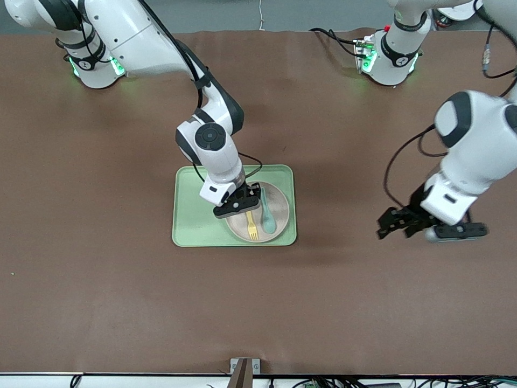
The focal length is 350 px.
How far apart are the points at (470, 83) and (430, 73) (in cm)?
14.2
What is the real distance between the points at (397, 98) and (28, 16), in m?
1.173
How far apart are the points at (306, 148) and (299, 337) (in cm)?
59.7
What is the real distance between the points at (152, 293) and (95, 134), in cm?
59.1
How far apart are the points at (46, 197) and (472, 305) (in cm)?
134.0
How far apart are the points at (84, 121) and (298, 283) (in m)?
0.915
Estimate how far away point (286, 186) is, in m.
1.148
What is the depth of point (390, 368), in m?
0.960
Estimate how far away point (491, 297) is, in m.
1.018
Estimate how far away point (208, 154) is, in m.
0.769
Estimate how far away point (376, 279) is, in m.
1.045
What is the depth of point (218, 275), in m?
1.060
